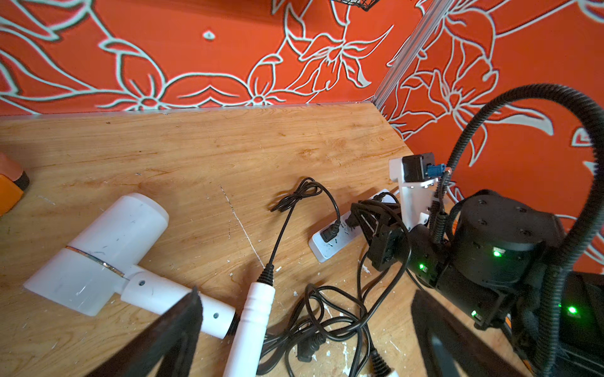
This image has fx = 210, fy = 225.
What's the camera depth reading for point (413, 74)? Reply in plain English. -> About 27.0 inches from the camera.
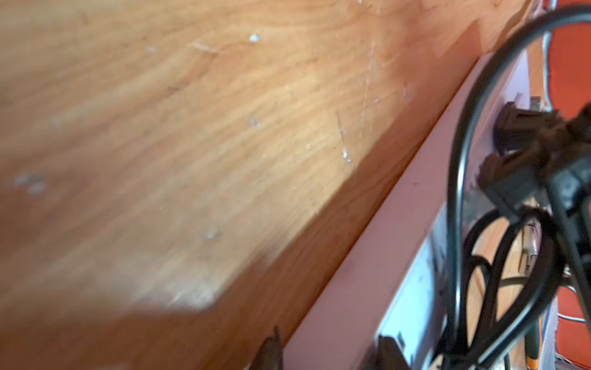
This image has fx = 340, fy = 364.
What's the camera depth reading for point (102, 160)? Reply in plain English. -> About 2.8 inches from the camera.
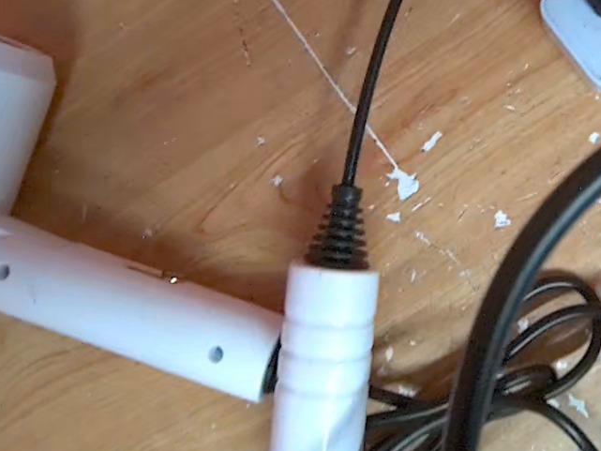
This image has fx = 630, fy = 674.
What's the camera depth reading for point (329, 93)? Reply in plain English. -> About 10.9 inches from the camera.
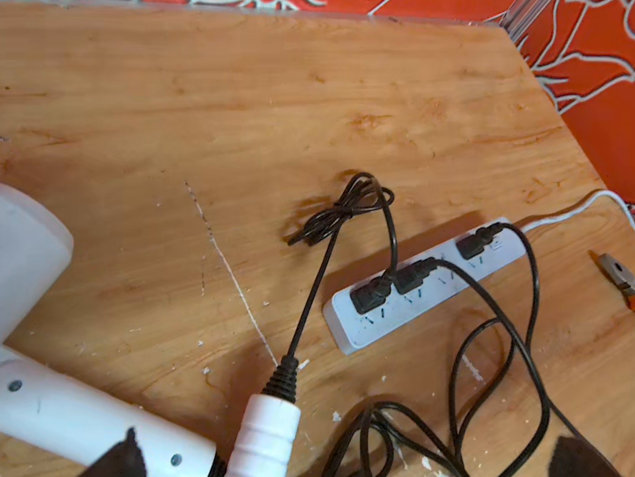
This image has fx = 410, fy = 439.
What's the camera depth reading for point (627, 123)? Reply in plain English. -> About 23.4 inches from the camera.
